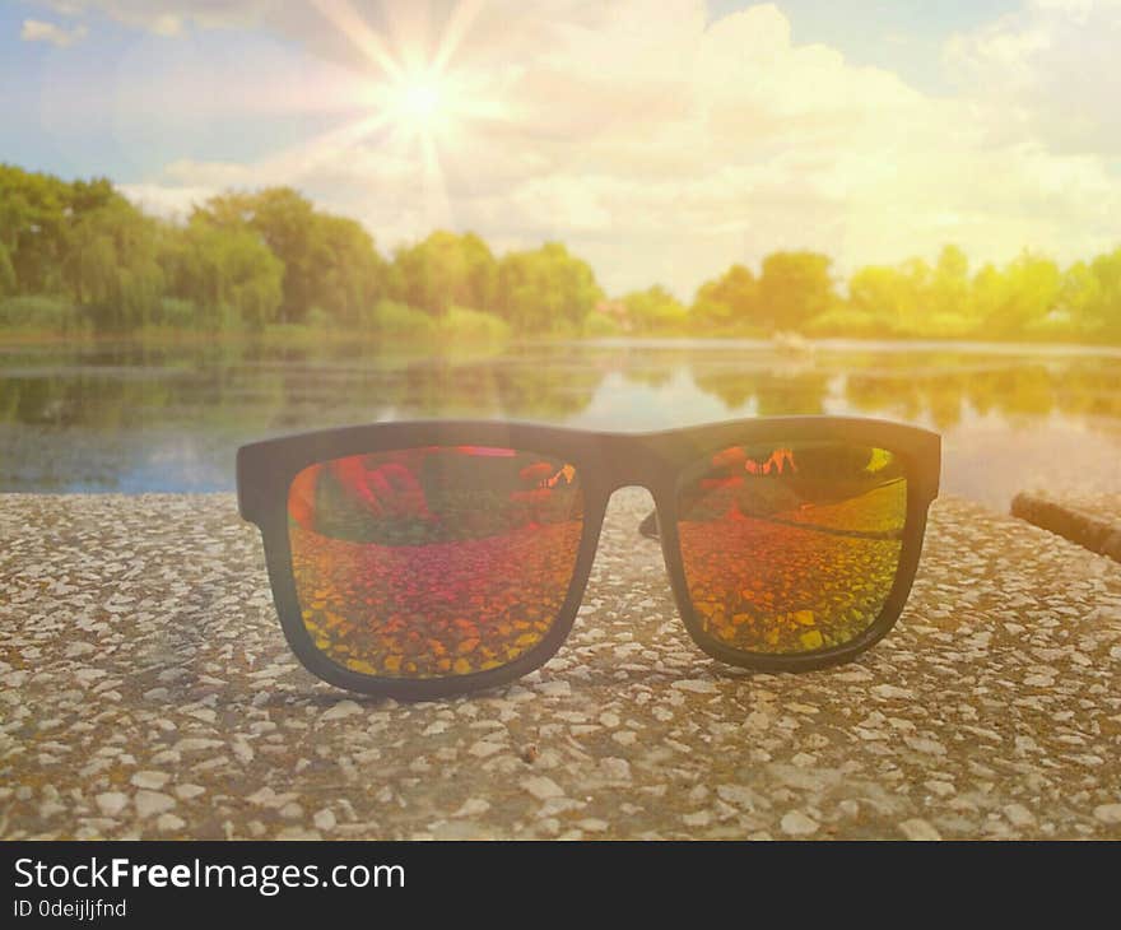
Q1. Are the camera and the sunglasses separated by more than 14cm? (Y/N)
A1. Y

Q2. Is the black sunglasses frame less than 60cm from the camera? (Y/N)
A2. Y

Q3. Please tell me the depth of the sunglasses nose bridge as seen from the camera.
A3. ~27.9cm

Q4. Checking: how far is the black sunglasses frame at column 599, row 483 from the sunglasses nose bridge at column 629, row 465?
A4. ~0.7cm

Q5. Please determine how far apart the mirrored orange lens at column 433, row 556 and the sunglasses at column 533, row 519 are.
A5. ~2.3cm

